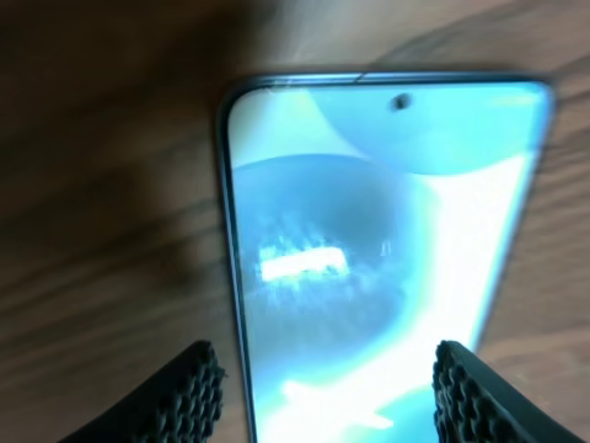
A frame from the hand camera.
### Between point [311, 21] and point [357, 415], how much farther out is the latter? Measure in centimetres. Number only.
6.3

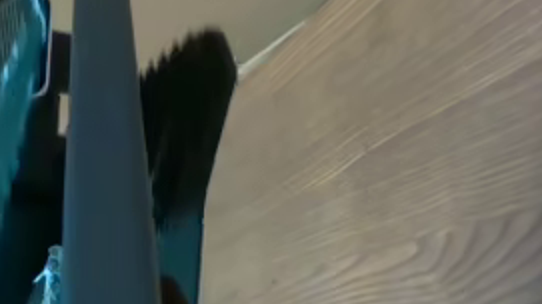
### Between point [197, 203] and point [259, 39], how much farther out is the latter? Measure in centimetres. Number only.
66.8

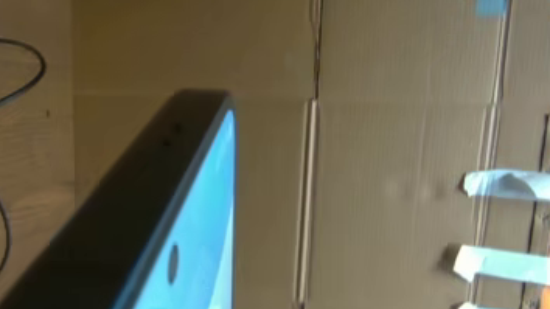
### Between point [75, 269] and point [201, 86], how much farther out is the latter? Measure in centimetres. Number only.
85.1

